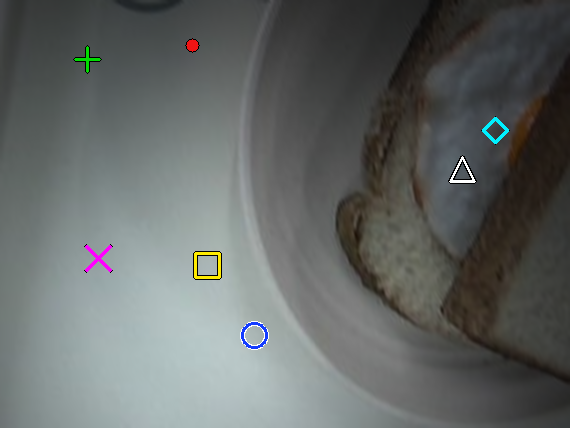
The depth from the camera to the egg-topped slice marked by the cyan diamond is 9.9 inches.
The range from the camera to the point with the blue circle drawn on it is 10.9 inches.
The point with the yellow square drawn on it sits 10.4 inches from the camera.
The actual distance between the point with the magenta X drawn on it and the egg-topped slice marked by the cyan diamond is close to 4.7 inches.
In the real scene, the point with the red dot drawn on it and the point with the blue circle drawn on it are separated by 3.7 inches, point to point.
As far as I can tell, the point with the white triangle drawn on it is 10.0 inches from the camera.
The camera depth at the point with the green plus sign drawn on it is 9.2 inches.
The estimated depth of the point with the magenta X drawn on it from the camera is 9.8 inches.
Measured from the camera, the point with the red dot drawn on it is 9.6 inches away.
